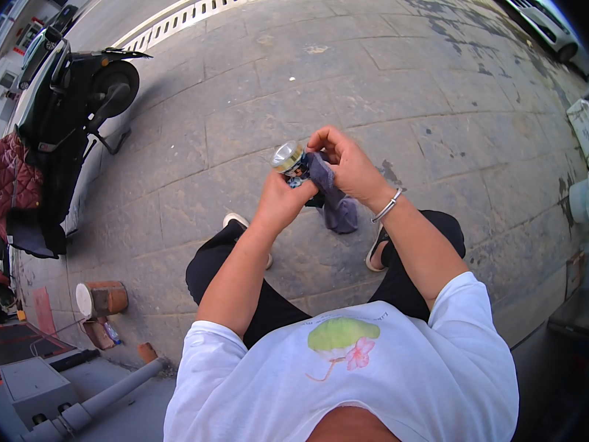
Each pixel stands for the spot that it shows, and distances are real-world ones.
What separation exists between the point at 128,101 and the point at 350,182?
1374 mm

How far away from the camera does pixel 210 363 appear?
22.5 cm

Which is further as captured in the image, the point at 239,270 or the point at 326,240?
the point at 326,240

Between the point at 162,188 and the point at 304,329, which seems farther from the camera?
the point at 162,188

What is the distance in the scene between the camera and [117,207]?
0.967 m

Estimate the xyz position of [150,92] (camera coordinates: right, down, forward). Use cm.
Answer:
(-91.1, -83.2, 107.3)

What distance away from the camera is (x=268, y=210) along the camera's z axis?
29.3 cm

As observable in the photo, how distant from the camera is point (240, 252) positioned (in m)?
0.307

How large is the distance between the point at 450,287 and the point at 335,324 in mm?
183

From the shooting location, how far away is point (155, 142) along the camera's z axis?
39.04 inches

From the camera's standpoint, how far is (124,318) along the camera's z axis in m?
0.875

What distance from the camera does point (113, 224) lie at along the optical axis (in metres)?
0.964

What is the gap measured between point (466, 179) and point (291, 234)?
78.6cm

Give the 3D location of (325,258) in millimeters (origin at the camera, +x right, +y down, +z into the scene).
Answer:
(111, 132, 804)

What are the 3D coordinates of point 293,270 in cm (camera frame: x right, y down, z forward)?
(-0.3, 18.0, 81.7)

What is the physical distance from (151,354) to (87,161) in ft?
4.448

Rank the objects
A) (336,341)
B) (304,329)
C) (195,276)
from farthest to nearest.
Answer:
(195,276), (304,329), (336,341)

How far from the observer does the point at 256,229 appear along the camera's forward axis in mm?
302

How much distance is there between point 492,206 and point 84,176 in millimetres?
2375

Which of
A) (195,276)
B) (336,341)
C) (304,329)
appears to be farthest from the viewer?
(195,276)

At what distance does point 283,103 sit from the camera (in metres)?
0.914

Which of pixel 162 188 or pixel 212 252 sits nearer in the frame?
pixel 212 252

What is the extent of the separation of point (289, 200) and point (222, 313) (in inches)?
7.59
